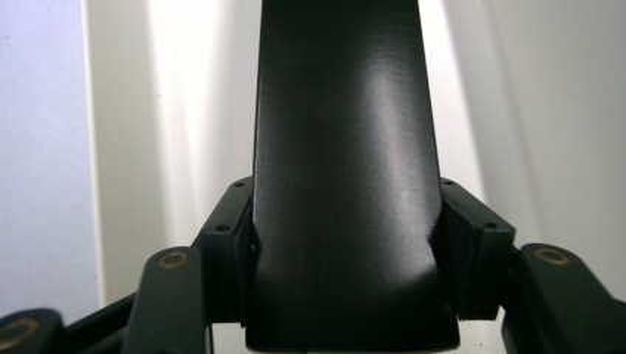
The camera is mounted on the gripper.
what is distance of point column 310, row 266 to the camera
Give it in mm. 68 millimeters
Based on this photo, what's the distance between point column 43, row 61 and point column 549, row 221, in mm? 261 millimeters
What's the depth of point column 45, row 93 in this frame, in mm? 151 millimeters
